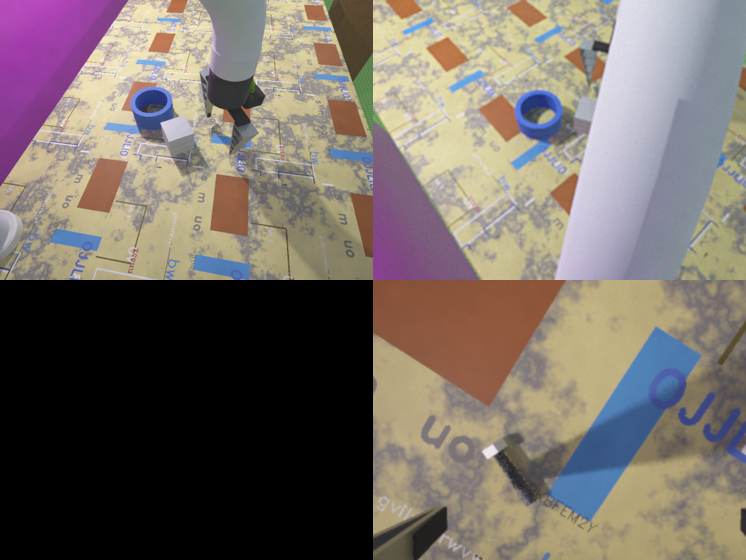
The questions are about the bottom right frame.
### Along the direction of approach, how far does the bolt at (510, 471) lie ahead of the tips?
Still 2.0 cm.

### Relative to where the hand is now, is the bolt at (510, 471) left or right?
It's left for the bolt at (510, 471).

